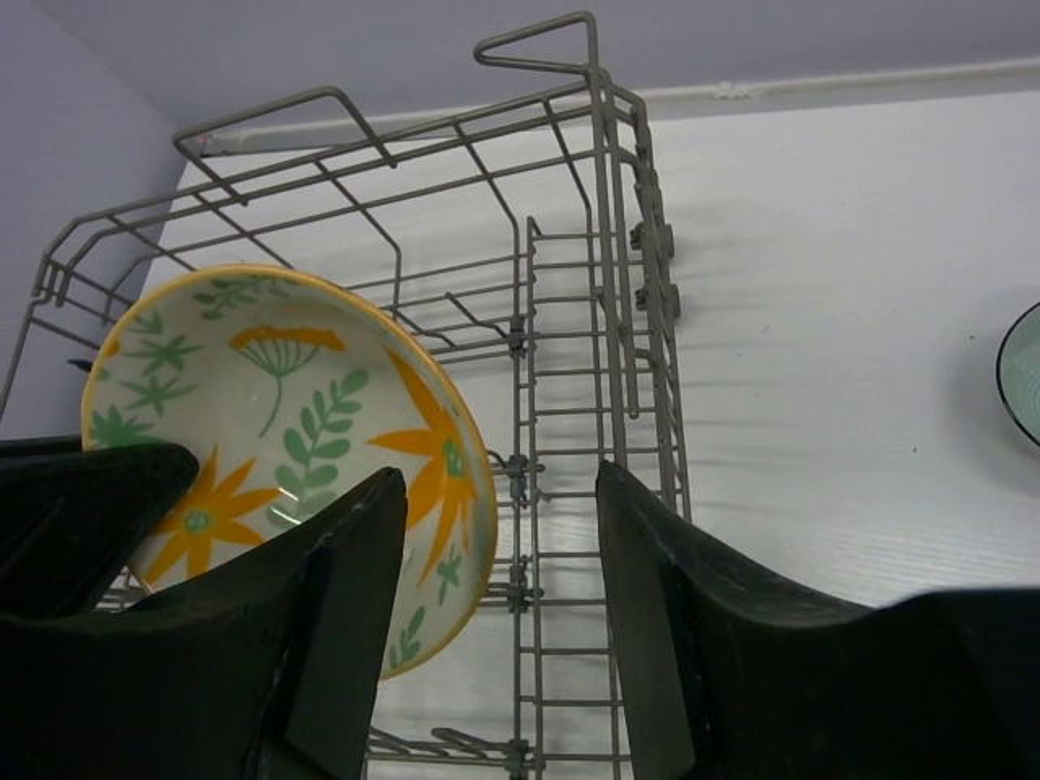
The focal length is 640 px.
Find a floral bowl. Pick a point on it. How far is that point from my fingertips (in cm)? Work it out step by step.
Where the fingertips would meet: at (500, 478), depth ≈ 14.9 cm
Floral bowl: at (294, 389), depth ≈ 20.4 cm
Ahead = object depth - fingertip depth = 20.4 - 14.9 = 5.5 cm
Right of the fingertips ≈ -6.8 cm
Down from the fingertips ≈ -2.1 cm
Distance = √(ahead² + right² + down²) = √(5.5² + (-6.8)² + (-2.1)²) = 9.0 cm
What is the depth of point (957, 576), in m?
0.38
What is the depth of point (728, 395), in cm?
45.6
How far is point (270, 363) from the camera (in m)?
0.20
